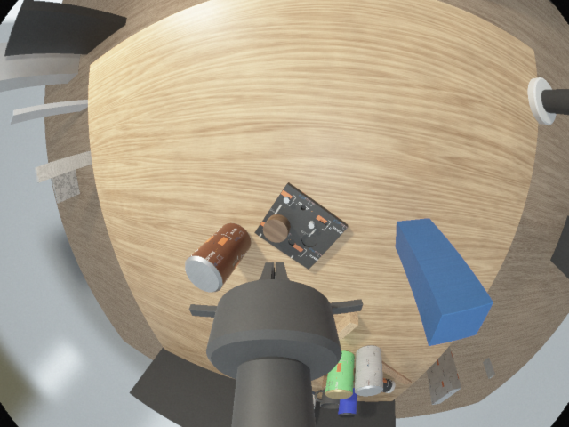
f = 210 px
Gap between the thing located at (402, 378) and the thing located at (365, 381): 1.0 in
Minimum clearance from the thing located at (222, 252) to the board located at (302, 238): 0.6 in
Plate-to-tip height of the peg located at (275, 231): 0.8 in
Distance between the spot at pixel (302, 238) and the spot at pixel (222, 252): 5.2 in
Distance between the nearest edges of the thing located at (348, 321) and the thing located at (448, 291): 6.7 in
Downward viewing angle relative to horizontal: 64°
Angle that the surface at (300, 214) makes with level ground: 1°
